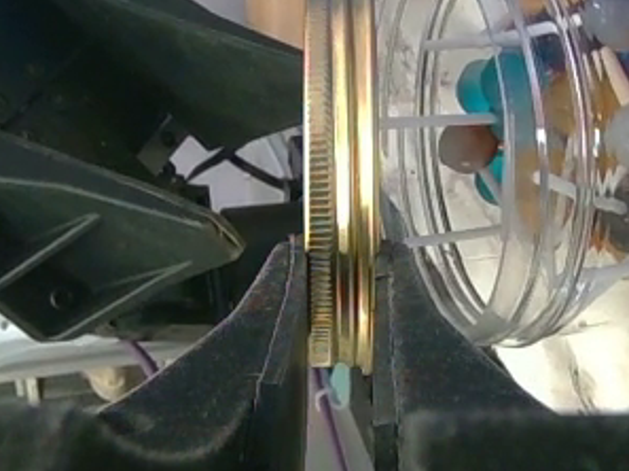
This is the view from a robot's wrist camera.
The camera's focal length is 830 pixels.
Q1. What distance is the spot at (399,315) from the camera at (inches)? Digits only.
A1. 4.2

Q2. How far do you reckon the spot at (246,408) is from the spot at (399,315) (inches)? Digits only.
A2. 1.3

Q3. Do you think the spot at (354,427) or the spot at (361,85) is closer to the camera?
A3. spot at (361,85)

